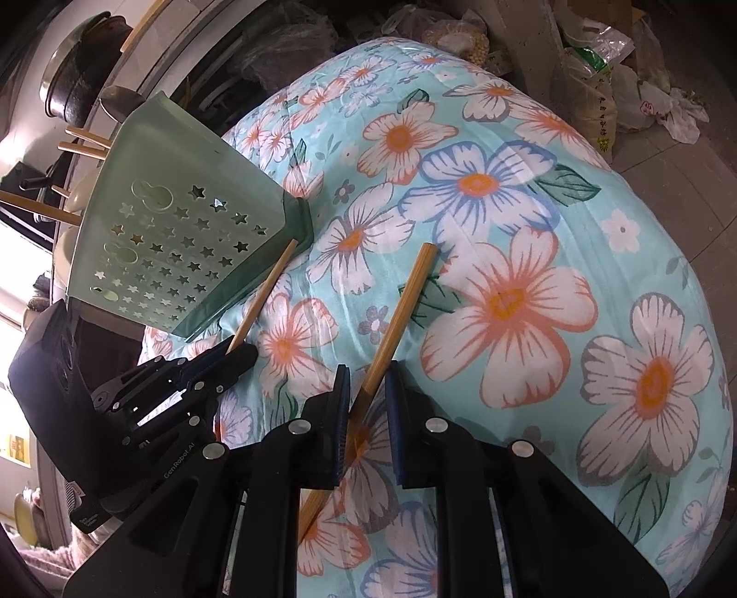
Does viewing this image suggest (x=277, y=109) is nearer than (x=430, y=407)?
No

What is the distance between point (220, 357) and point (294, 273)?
77 millimetres

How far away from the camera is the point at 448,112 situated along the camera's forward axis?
14.1 cm

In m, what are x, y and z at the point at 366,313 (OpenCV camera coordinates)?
(0.001, 0.004, 0.134)

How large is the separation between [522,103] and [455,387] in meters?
0.168

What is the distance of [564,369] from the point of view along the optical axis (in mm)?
79

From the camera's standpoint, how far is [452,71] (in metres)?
0.158

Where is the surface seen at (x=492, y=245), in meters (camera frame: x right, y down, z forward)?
(0.052, -0.024, 0.106)

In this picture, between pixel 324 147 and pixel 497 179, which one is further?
pixel 324 147

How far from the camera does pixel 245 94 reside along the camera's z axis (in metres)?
0.598

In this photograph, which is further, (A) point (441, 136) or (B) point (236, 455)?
(A) point (441, 136)

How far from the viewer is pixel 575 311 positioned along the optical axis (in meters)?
0.082

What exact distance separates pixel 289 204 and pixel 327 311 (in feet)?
0.303

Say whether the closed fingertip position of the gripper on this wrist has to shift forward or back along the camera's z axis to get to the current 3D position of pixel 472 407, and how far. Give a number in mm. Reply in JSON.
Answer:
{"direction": "back", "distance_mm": 35}

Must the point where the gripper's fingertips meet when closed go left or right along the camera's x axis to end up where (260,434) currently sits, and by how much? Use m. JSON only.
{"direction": "left", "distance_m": 0.063}

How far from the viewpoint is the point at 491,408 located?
9.0 cm

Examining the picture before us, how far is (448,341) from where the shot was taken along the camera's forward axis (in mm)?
108

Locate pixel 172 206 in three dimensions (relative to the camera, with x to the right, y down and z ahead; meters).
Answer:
(-0.112, -0.057, 0.130)

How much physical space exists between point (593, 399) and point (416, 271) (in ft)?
0.290

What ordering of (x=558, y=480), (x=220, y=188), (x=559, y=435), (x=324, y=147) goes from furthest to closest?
(x=324, y=147) > (x=220, y=188) > (x=559, y=435) > (x=558, y=480)

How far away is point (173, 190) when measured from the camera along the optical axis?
122 mm

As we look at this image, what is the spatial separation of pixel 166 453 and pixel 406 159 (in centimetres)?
20.1

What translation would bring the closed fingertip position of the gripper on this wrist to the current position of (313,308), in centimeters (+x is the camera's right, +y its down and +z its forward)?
(-2.9, -3.4, 2.6)

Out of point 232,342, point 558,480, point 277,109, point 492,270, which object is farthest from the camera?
point 277,109

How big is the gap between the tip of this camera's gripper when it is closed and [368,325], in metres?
0.026

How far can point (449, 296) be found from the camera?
0.113m
